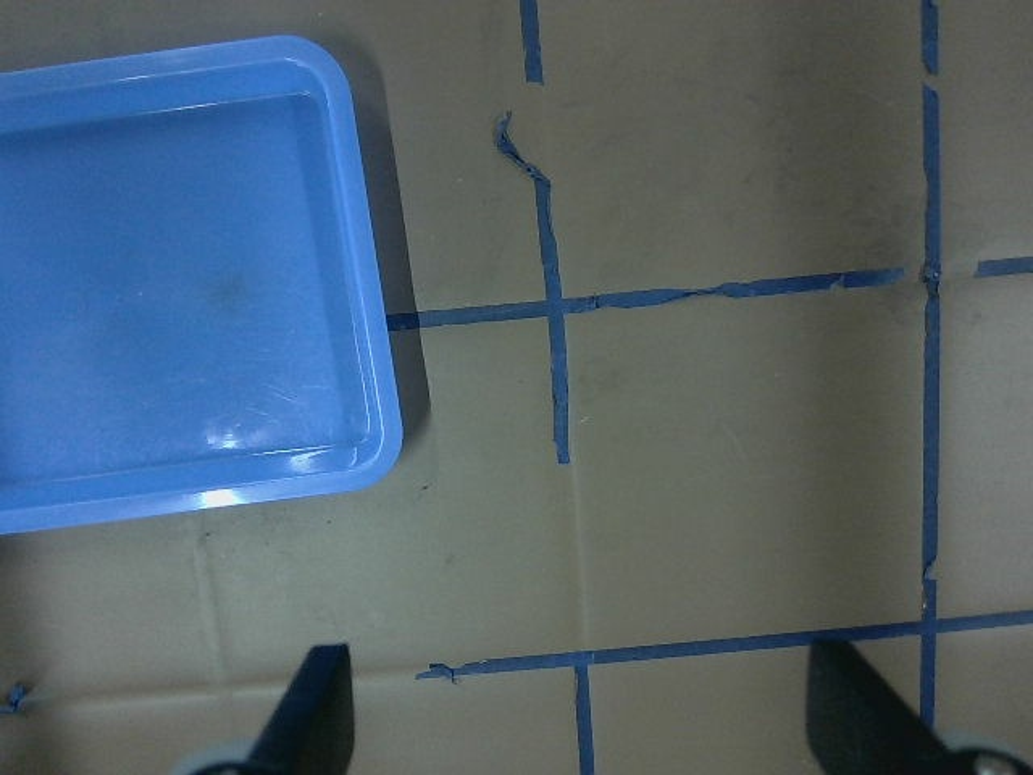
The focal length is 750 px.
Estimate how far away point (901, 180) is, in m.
0.457
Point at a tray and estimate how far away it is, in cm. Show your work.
Location: (178, 275)
Endpoints: (147, 54), (205, 509)
Apparent span = √((205 − 147)² + (509 − 54)²) = 459 px
True span ≈ 26.4 cm
Distance from the camera = focal length × true span / apparent span = 750 × 26.4 / 459 = 43.1 cm
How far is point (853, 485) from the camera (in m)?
0.491
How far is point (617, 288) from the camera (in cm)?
46.7
